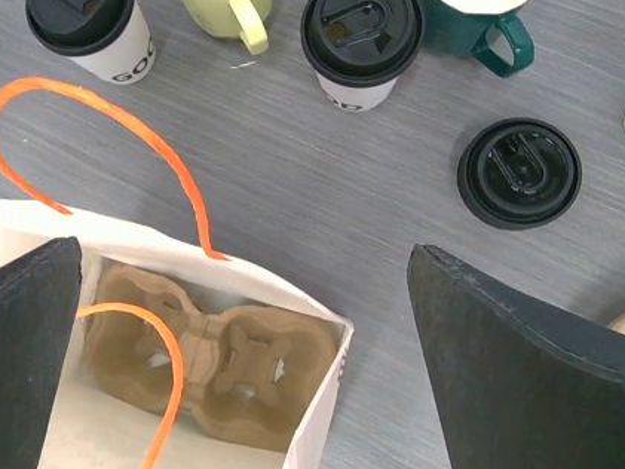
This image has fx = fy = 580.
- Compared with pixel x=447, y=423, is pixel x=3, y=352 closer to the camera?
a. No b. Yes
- b
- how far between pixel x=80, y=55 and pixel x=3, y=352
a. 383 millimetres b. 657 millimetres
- a
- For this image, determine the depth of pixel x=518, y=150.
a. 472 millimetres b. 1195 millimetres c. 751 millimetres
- a
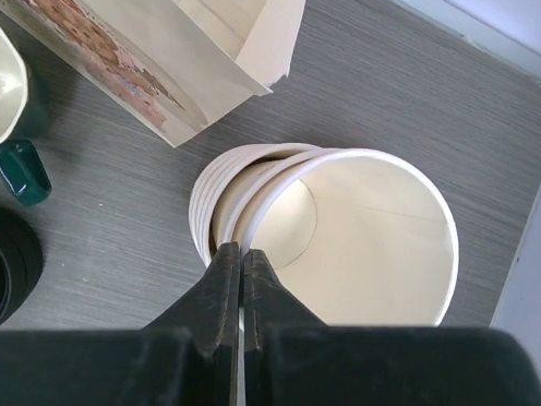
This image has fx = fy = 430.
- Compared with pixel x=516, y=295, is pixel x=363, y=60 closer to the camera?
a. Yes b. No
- a
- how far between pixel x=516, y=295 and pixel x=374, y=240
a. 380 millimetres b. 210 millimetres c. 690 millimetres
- a
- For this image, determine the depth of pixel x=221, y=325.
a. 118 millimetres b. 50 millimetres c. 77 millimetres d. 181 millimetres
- c
